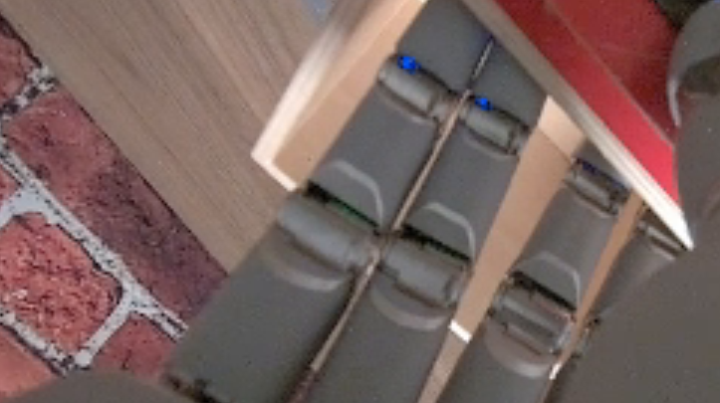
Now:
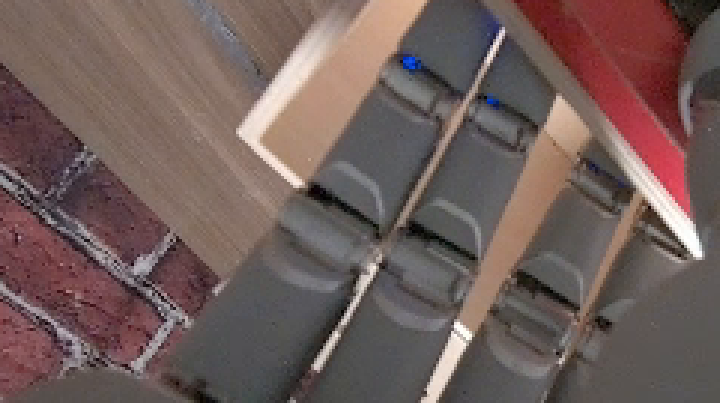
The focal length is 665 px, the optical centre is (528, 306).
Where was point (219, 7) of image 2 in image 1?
hidden
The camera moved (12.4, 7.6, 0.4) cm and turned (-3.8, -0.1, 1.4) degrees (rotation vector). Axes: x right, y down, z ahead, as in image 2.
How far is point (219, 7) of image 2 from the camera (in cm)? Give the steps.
Match in image 1: hidden, so can't triangulate
Depth: about 34.9 cm
